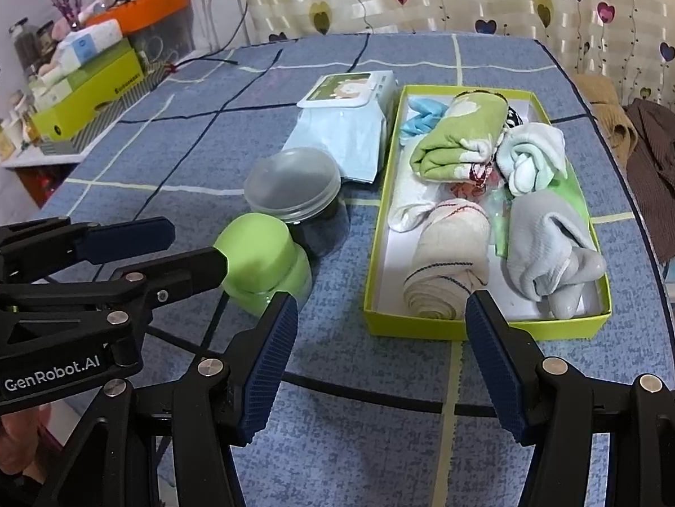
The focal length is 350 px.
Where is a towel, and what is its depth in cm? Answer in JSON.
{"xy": [462, 137], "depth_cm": 21.5}
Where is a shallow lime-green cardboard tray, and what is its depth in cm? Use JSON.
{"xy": [442, 329], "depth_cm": 18.9}
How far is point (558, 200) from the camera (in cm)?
20.3
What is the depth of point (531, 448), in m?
0.15
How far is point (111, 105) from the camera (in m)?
0.53
